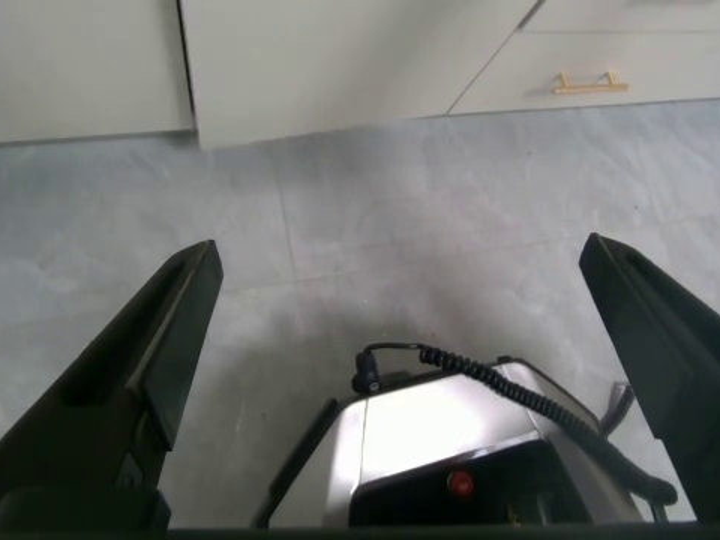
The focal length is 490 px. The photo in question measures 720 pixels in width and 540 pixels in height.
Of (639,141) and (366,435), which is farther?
(639,141)

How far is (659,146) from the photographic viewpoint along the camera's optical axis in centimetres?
103.7

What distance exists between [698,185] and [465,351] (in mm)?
683

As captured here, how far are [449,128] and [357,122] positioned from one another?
23.5cm

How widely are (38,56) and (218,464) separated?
0.561 meters

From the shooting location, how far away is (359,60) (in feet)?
1.999

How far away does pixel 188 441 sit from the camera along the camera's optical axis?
702mm

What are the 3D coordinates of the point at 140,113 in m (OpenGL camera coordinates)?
(-0.287, 0.205, -0.628)

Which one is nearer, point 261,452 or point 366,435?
point 366,435

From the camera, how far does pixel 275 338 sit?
0.766 meters

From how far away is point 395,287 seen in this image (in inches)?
32.77

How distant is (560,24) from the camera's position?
610 mm

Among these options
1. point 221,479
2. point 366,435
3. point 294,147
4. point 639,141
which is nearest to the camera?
point 366,435

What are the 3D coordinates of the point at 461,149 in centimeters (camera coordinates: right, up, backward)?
(19.3, 23.1, -91.8)

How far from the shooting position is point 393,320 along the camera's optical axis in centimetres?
81.7

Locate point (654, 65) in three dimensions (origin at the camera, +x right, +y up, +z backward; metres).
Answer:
(0.485, 0.338, -0.776)

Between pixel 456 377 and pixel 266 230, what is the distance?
40.3 cm

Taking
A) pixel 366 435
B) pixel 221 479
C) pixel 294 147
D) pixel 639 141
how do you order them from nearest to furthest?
pixel 366 435 → pixel 221 479 → pixel 294 147 → pixel 639 141

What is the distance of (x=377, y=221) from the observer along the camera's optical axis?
2.793 ft

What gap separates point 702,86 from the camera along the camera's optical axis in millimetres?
912

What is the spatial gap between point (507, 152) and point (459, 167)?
11.3 centimetres

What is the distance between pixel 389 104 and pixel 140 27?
366 millimetres
